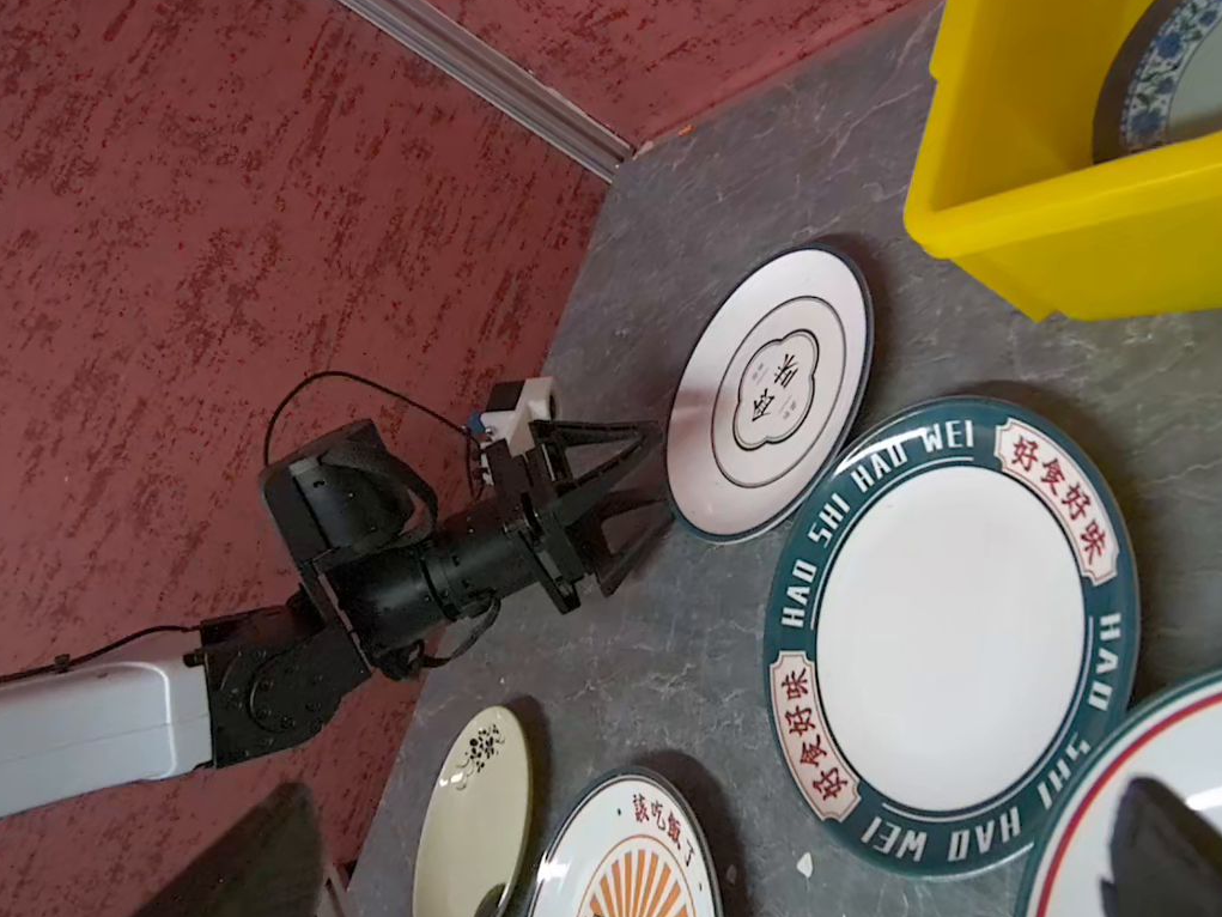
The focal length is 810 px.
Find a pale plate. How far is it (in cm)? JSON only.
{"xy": [950, 617], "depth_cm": 33.9}
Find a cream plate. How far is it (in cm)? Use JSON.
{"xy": [480, 801], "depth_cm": 58.8}
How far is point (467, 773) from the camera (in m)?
0.609
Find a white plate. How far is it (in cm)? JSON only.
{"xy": [774, 372], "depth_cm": 50.6}
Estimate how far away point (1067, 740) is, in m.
0.276
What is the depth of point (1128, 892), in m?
0.091
